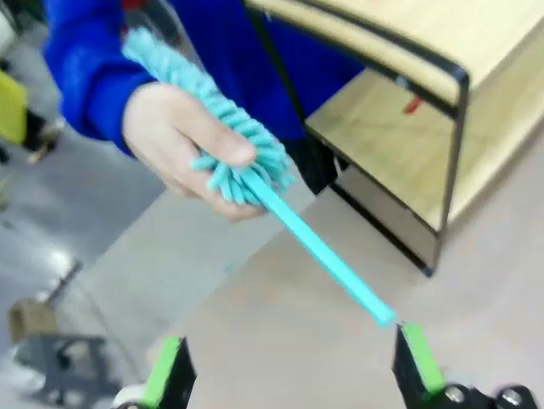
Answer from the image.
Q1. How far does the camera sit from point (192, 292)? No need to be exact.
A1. 5 feet

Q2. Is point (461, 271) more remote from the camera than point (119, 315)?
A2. No

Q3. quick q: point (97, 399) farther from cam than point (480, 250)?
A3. Yes

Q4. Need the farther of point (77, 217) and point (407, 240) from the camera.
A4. Point (77, 217)

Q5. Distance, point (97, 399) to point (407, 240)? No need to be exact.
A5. 5 feet

